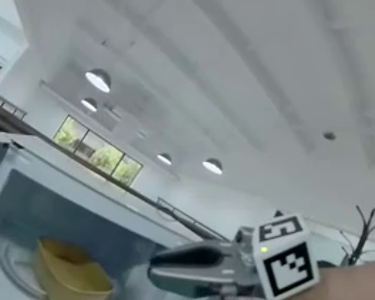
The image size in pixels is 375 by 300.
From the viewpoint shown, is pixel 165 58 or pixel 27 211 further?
pixel 165 58

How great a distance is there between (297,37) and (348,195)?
2.942 metres

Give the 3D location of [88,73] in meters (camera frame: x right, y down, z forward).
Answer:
(-1.724, -1.380, 3.640)

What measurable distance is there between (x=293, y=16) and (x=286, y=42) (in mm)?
438

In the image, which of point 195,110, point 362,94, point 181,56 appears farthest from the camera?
point 195,110

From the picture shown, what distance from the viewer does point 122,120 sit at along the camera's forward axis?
6655 millimetres

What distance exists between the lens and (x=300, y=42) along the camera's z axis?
8.765 ft

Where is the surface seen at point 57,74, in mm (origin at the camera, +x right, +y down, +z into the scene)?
(-3688, -2243, 5722)

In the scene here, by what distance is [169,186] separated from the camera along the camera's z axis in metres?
7.333

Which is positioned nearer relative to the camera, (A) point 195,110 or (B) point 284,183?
(B) point 284,183

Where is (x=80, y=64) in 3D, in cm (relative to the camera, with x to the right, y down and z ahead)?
(-280.4, -230.0, 538.1)

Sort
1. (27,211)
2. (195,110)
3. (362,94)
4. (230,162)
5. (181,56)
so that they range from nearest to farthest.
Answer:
1. (27,211)
2. (362,94)
3. (181,56)
4. (195,110)
5. (230,162)

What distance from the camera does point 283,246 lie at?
18.7cm

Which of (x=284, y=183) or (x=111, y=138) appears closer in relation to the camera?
(x=284, y=183)

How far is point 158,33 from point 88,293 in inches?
172.95

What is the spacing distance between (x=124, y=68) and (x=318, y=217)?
5.387m

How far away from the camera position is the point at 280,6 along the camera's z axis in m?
2.452

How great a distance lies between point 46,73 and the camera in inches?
207.00

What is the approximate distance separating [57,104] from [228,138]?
17.391 feet

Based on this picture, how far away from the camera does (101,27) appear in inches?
167.65

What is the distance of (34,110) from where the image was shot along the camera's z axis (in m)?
5.726

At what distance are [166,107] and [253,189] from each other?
310.1 cm

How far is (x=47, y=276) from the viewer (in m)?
0.277
